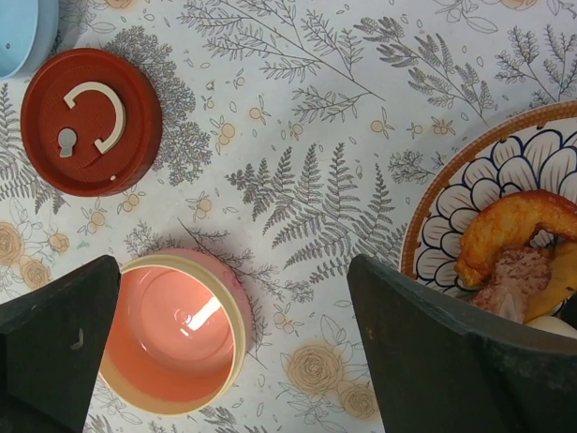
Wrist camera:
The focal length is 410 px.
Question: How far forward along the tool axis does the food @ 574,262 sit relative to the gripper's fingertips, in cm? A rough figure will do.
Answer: about 5 cm

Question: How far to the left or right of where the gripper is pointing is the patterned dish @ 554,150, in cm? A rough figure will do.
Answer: right: 20 cm

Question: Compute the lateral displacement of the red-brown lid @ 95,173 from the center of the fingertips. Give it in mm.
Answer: left: 111 mm

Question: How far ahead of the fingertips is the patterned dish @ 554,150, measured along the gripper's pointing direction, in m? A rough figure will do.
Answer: about 0.11 m

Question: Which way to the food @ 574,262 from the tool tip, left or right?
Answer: right

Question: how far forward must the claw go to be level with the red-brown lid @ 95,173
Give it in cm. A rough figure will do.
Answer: about 15 cm

